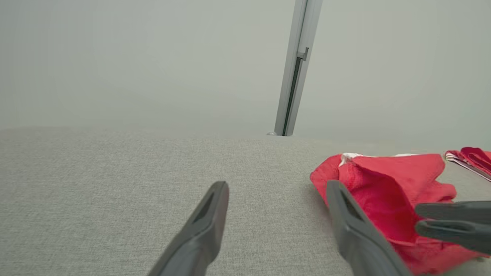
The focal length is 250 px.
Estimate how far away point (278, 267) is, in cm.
21.2
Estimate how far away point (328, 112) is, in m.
0.797
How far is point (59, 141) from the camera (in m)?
0.341
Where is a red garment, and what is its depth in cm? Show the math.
Position in the image: (390, 182)
Opposite edges: (372, 157), (419, 274)
Size in pixels = √((419 − 372)² + (274 − 157)²) = 126 px
Actual size ≈ 12.2 cm
Distance = focal length × actual size / size in pixels = 250 × 12.2 / 126 = 24.2 cm
